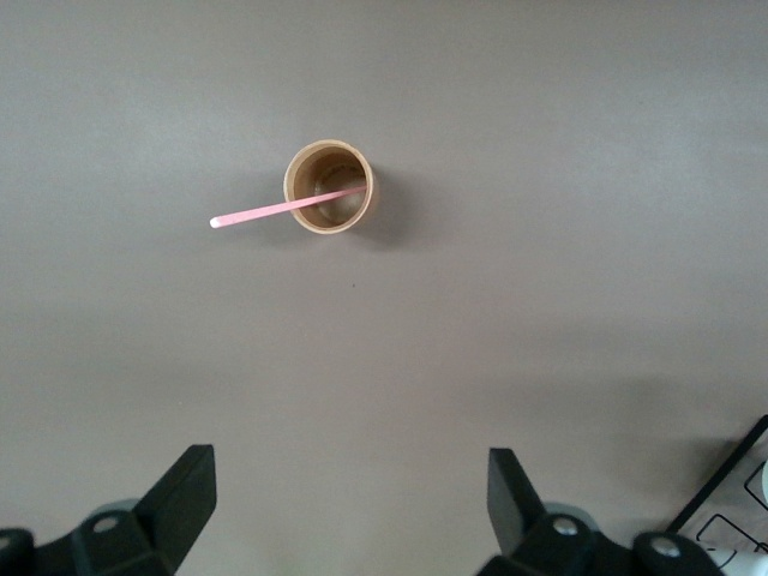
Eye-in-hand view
- which way should the gripper go, right or left, to give the pale pink chopstick at (x=259, y=213) more room?
- Right.
- Assuming the gripper stays put, which way should the tan cup at (x=327, y=167) be moved to align with it? Answer left or right.
- Right.
